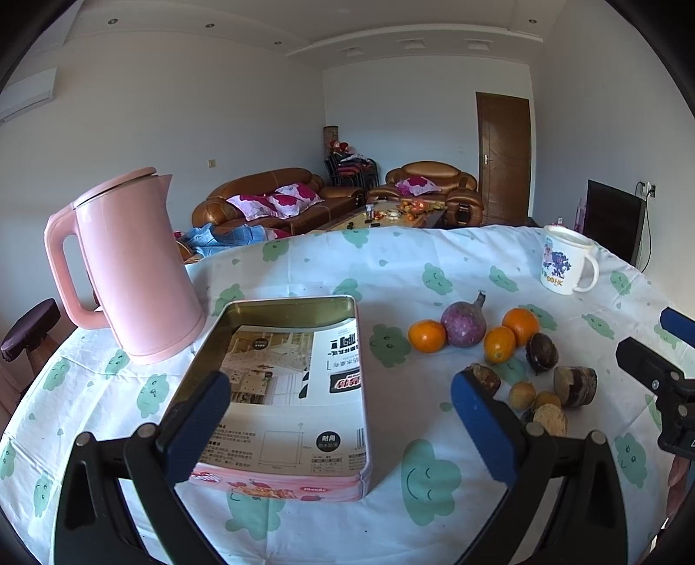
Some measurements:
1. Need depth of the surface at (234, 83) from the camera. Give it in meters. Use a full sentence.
The surface at (234, 83) appears at a camera distance of 2.21 m.
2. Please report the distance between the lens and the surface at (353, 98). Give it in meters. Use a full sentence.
Seen from the camera, the surface at (353, 98) lies at a depth of 3.54 m.
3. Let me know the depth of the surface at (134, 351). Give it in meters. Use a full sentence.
The estimated depth of the surface at (134, 351) from the camera is 0.26 m.
